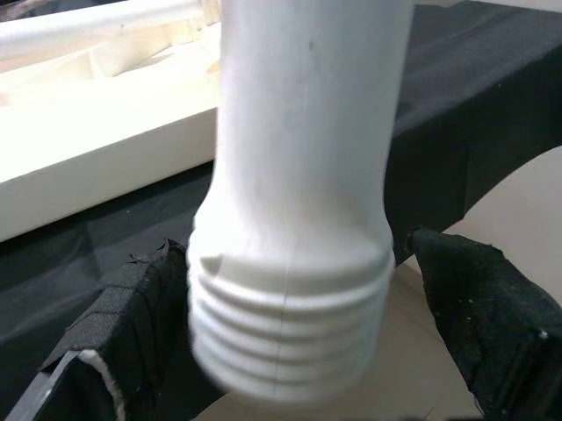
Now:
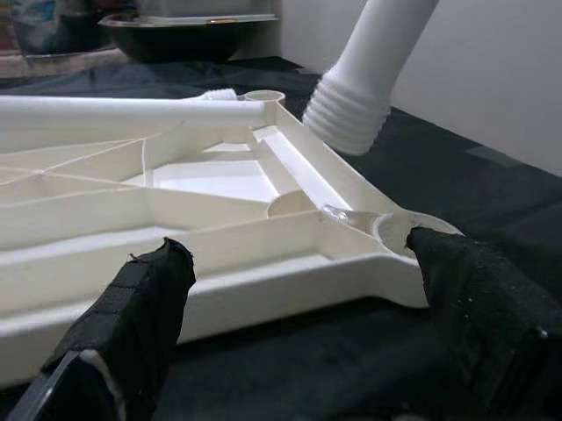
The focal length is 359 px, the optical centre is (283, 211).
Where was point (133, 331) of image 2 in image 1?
on the gripper
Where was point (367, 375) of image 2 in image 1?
hidden
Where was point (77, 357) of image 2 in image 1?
on the gripper
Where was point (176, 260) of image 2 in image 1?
on the gripper
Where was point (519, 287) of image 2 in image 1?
on the gripper
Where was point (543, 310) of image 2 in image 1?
on the gripper
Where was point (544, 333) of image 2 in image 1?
on the gripper
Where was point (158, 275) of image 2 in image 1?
on the gripper
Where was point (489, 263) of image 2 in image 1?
on the gripper
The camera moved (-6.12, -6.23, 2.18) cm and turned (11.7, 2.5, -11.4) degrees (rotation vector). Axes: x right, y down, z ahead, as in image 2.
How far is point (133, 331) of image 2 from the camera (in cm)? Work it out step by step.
Match in image 1: it moves with the camera, so can't triangulate
Depth ~ 6.9 cm
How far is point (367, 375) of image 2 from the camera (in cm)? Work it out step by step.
Match in image 1: hidden, so can't triangulate
Depth ~ 17.0 cm
